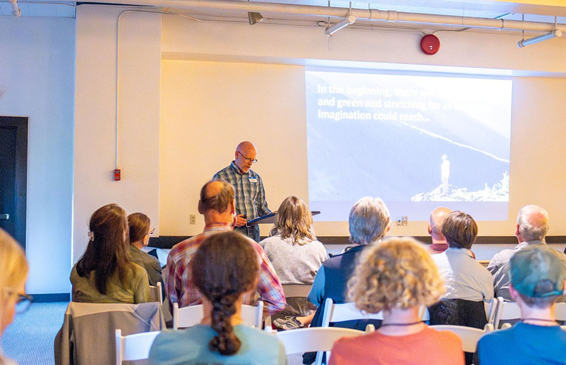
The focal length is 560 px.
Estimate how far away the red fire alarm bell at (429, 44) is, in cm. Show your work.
Edges: (429, 33), (429, 55)
True size across the line of sight: about 25.1 cm
Size in the image = 55 - 33 = 22 px
Depth = focal length * true size / size in the image = 560 * 25.1 / 22 = 638.9 cm
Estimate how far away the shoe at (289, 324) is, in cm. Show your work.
Edges: (274, 325), (300, 321)
True size across the line of sight: about 16.0 cm
Size in the image = sqrt((300 - 274)^2 + (325 - 321)^2) = 26 px
Depth = focal length * true size / size in the image = 560 * 16.0 / 26 = 344.6 cm
